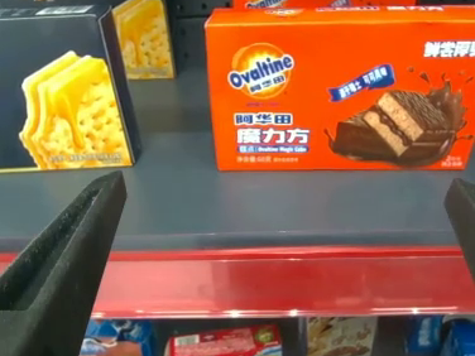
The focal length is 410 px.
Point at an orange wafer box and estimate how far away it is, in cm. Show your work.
Location: (355, 89)
Edges: (359, 6), (360, 168)
Size in the image = sqrt((360 - 359)^2 + (168 - 6)^2) = 162 px
Physical size: about 10.2 cm
Depth = focal length * physical size / size in the image = 410 * 10.2 / 162 = 25.8 cm
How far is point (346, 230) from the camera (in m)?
0.239
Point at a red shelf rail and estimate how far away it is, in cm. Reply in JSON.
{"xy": [265, 282], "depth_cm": 23.7}
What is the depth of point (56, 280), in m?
0.084
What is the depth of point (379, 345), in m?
0.585
